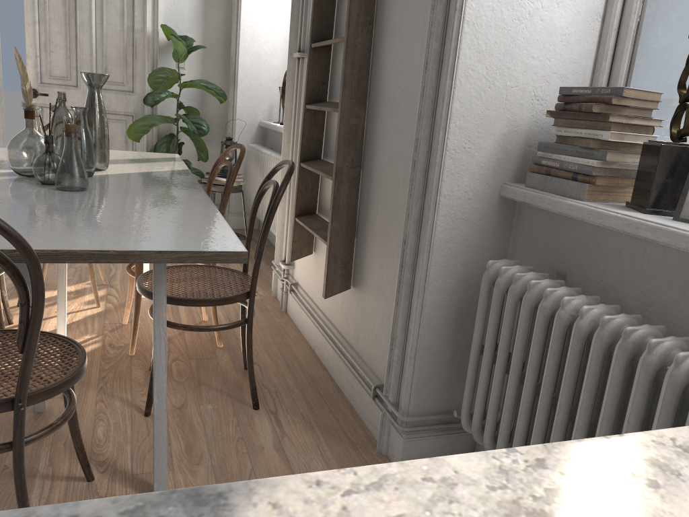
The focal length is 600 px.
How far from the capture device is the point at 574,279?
1592 millimetres

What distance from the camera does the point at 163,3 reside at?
16.2 ft

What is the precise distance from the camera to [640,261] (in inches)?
54.6

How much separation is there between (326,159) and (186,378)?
1.13 m

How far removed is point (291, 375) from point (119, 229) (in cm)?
125

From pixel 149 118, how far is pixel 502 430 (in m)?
4.19

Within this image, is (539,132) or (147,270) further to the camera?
(147,270)

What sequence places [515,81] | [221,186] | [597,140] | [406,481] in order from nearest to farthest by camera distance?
1. [406,481]
2. [597,140]
3. [515,81]
4. [221,186]

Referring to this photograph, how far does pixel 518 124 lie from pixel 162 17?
414 centimetres

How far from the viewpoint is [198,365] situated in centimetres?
256

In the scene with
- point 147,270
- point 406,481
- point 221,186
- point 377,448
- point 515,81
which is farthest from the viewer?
point 221,186

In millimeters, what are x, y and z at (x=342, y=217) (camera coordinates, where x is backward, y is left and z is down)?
(-2305, 6, -177)

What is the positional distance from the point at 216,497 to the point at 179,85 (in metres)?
4.91

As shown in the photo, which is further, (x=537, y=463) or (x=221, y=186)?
(x=221, y=186)

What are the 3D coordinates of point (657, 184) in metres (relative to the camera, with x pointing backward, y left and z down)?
(-1.37, -0.72, -0.18)

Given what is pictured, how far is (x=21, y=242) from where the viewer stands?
1.13 meters

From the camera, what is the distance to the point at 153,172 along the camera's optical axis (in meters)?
2.55

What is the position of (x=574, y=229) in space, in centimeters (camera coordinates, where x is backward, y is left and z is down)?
(-159, -61, -9)

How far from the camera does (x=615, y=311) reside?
1.34 m

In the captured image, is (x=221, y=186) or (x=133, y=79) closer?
(x=221, y=186)

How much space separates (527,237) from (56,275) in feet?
9.43

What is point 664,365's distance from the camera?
115cm

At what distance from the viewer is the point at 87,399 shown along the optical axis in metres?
2.20
